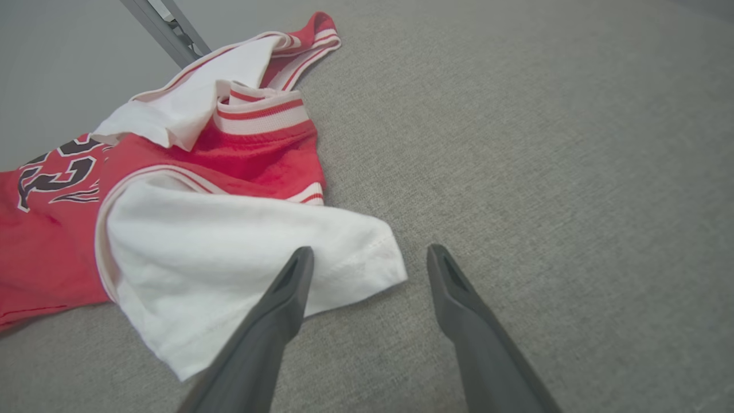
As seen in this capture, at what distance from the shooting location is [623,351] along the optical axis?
3.43 inches

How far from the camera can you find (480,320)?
0.069 metres

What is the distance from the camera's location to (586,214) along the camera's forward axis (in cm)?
10.8

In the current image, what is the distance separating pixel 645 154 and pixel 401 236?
0.106m

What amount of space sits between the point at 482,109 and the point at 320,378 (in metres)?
0.145

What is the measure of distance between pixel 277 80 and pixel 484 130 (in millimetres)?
148

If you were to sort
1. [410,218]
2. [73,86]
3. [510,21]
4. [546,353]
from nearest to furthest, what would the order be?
[546,353]
[410,218]
[510,21]
[73,86]

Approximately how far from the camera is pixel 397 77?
17.4 cm

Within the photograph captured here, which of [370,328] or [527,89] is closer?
[370,328]

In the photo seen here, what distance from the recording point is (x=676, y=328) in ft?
0.280

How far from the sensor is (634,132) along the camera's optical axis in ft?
0.382

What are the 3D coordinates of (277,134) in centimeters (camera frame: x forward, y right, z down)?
(15.3, -4.7, -3.8)

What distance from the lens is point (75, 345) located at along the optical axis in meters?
0.133

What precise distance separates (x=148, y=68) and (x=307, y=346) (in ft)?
2.153

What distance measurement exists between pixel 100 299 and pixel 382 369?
149 millimetres

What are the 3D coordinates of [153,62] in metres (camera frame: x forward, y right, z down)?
(0.526, -0.404, -0.274)

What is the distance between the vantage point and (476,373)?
0.064 metres

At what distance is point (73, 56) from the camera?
466 millimetres

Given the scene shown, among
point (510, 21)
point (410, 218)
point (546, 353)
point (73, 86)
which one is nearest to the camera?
point (546, 353)

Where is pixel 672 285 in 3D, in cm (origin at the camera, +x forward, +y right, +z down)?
(9.1, 10.5, 2.7)

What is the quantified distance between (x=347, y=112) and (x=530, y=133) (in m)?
0.100

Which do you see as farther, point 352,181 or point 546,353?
point 352,181

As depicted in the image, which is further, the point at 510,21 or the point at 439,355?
the point at 510,21
